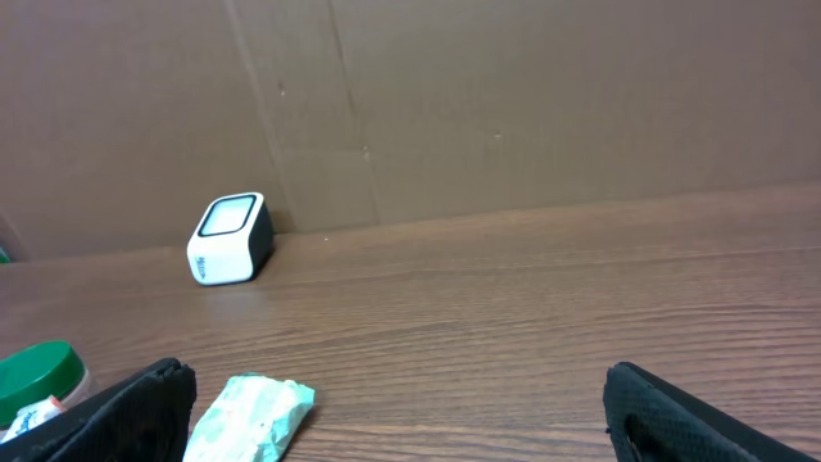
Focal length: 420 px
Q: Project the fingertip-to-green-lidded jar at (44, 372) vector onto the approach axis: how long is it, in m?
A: around 0.159 m
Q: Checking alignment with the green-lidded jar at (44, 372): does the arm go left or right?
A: left
